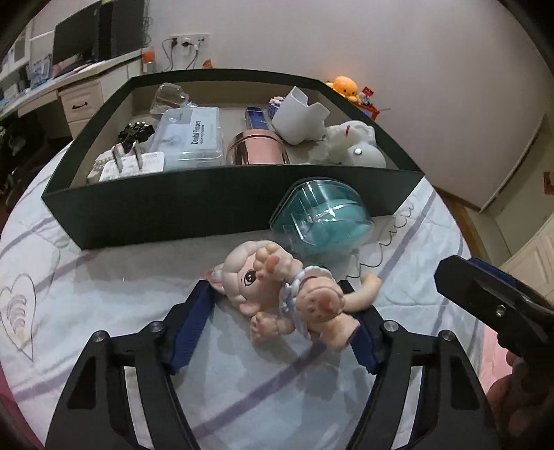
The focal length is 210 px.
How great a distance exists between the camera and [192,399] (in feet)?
0.239

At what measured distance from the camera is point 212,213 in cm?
11.6

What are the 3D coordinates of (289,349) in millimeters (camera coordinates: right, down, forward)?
(10, 64, 100)

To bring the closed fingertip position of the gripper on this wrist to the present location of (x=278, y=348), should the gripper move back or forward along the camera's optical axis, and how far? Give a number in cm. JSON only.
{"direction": "back", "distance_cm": 3.1}

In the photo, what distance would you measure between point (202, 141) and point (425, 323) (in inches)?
8.47

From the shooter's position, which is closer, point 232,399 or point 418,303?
point 232,399

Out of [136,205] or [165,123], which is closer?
[136,205]

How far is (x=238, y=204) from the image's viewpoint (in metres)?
0.115

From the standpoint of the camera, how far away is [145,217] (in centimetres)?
10.2

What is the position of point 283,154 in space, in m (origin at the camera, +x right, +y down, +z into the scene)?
(0.008, -0.050, 0.139)

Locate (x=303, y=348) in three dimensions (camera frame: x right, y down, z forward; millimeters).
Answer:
(17, 65, 101)

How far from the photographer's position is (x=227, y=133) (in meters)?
0.206

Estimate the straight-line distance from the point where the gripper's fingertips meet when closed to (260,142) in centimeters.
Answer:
9.1

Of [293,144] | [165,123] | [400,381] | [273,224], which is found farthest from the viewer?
[293,144]

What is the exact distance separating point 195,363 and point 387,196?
6.84 inches

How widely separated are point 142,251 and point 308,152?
0.591 ft

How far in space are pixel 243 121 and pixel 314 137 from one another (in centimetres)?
8.5

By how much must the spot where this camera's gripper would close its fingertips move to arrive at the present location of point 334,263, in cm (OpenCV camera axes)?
(4.2, -1.1, 0.7)

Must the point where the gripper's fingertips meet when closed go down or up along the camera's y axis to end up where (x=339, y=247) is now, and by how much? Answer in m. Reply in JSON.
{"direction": "up", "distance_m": 0.024}

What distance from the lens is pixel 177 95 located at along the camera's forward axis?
18.3 centimetres

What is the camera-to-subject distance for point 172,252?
0.119 meters

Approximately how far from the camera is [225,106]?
0.820ft

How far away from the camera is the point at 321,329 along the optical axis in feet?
0.248

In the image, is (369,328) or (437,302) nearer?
(369,328)

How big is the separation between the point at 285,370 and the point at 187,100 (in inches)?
10.25

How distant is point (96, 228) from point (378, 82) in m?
1.515

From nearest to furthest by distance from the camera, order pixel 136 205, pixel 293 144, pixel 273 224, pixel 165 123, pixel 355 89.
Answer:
pixel 136 205, pixel 273 224, pixel 165 123, pixel 293 144, pixel 355 89
